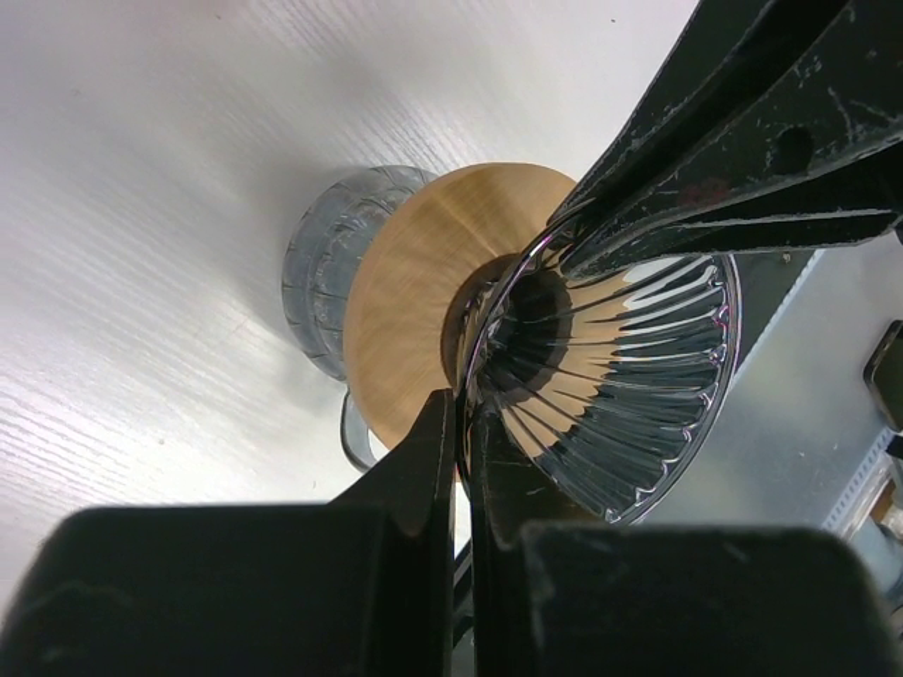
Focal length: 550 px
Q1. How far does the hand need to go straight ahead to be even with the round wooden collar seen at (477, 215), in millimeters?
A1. 66 millimeters

